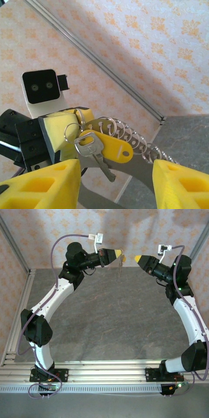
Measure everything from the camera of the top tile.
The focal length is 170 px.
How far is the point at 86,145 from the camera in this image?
0.150 meters

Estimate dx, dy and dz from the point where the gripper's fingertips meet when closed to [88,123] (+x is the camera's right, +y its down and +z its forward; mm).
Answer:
(-22, -17, 65)

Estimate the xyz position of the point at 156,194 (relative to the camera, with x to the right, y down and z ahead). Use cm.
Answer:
(2.7, 4.7, 8.7)

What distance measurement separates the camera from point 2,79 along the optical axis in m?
0.749

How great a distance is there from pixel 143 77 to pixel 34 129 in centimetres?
62.6

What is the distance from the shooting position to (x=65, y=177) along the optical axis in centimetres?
7.2

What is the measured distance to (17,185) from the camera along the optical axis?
0.067 m

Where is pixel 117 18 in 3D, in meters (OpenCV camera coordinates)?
(0.043, -0.287, 0.565)

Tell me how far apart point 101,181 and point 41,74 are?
757 millimetres

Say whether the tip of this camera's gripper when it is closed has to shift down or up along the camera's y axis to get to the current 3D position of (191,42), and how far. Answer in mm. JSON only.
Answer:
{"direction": "up", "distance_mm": 208}

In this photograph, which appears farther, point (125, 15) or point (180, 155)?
point (180, 155)

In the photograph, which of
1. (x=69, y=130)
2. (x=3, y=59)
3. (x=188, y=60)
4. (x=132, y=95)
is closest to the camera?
(x=69, y=130)

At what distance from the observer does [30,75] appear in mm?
219

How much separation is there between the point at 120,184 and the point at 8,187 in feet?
2.966

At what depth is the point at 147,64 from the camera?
2.178 feet

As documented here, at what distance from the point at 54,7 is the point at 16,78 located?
350 millimetres

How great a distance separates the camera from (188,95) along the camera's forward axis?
65.2 centimetres

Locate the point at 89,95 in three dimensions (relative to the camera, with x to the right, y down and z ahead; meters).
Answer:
(-0.072, -0.045, 0.861)

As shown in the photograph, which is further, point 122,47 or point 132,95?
point 132,95

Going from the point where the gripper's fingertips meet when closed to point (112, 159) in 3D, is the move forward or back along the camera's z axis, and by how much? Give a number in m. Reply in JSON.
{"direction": "forward", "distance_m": 0.059}

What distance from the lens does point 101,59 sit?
86.0 cm

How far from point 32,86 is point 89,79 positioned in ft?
2.137

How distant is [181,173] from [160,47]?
0.544 metres

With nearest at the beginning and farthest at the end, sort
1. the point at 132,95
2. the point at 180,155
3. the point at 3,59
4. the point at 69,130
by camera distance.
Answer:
the point at 69,130, the point at 180,155, the point at 3,59, the point at 132,95

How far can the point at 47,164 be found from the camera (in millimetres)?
214

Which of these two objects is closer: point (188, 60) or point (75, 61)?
point (188, 60)

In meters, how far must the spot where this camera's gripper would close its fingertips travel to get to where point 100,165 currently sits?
0.067
